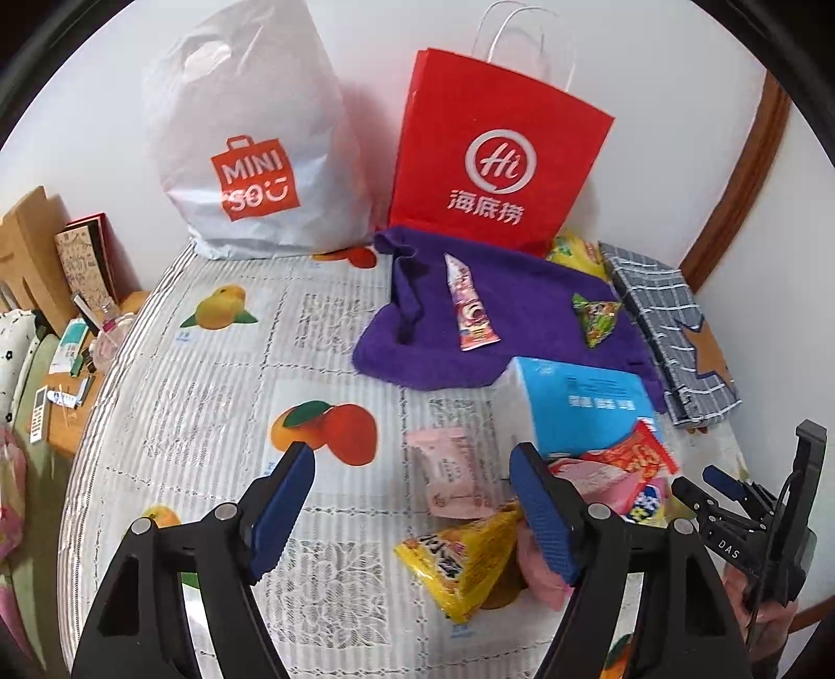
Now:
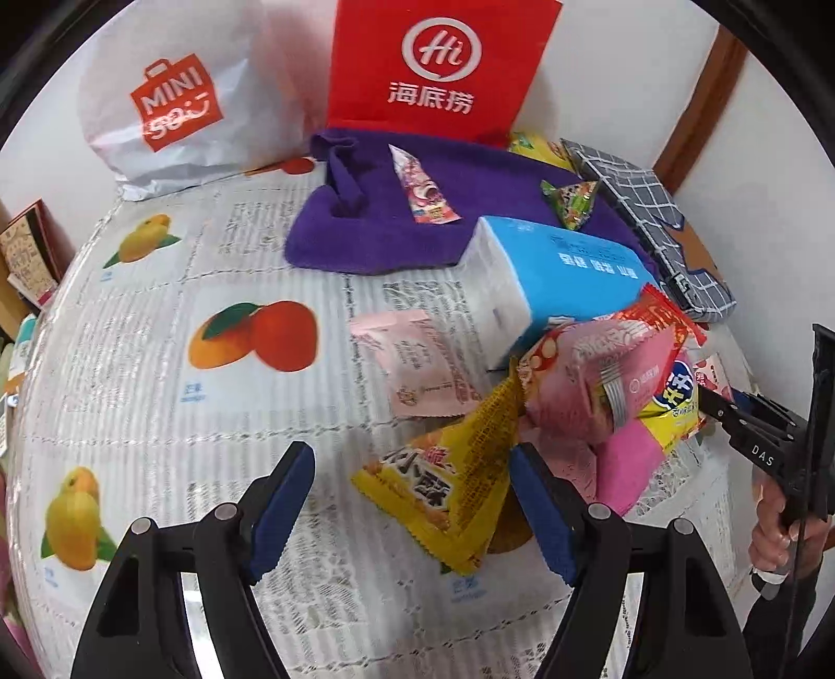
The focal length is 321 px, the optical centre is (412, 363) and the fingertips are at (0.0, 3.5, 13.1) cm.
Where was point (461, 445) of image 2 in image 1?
[473, 541]
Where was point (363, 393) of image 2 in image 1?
[408, 488]
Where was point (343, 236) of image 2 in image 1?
[402, 359]
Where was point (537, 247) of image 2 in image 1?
[553, 390]
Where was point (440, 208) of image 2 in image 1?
[482, 329]
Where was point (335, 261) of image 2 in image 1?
[394, 377]
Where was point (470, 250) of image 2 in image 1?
[502, 381]
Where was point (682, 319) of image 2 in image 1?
[660, 454]
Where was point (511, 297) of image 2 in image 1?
[525, 431]
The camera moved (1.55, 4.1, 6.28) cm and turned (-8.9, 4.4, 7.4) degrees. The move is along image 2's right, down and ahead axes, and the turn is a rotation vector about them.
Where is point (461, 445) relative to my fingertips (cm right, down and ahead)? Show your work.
Match in image 1: (473, 541)
Lens distortion: too large to triangulate
Depth by eye ≈ 12.7 cm
Right of the camera ≈ 2.0 cm
Down from the camera ≈ 3.4 cm
From the fingertips = (right, down, depth) − fingertips = (2.0, 3.4, 12.7) − (0.0, 3.5, 13.1) = (2.0, -0.1, -0.4) cm
Between the fingers? maybe
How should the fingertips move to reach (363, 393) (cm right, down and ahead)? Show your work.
Match in image 1: (408, 488)
Lens distortion: too large to triangulate
Depth by eye ≈ 17.0 cm
Right of the camera = (x − centre x) × depth / focal length = (363 − 412) × 17.0 / 321 = -2.6 cm
Down from the camera = (y − centre y) × depth / focal length = (393 − 363) × 17.0 / 321 = 1.6 cm
From the fingertips = (right, down, depth) − fingertips = (-2.6, 1.6, 17.0) − (0.0, 3.5, 13.1) = (-2.6, -1.9, 3.9) cm
Between the fingers? no
